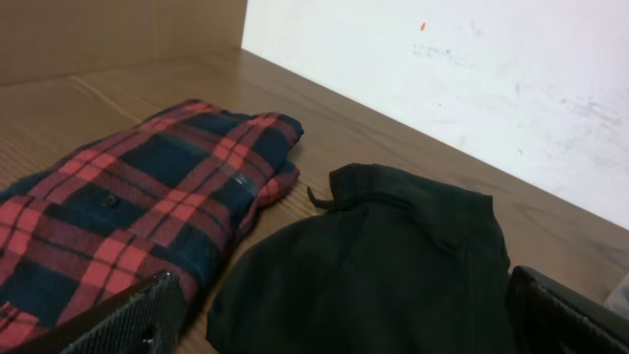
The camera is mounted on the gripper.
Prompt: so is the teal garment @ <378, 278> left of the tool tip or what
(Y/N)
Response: N

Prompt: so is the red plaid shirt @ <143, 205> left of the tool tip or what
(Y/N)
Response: Y

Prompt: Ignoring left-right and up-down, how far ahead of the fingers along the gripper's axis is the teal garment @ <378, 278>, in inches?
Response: Roughly 4.6 in.

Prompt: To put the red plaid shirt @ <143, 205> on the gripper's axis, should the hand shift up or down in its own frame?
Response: You'd move down.

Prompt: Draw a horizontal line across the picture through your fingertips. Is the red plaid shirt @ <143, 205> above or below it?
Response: In the picture, the red plaid shirt @ <143, 205> is above the fingertips.

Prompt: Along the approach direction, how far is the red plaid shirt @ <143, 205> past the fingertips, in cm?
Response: 13.3 cm along the approach axis.

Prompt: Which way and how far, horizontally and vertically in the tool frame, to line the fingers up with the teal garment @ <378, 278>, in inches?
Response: Shift 1.2 in to the right and 4.4 in down.

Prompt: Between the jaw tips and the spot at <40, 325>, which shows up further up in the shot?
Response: The jaw tips are further up in the shot.

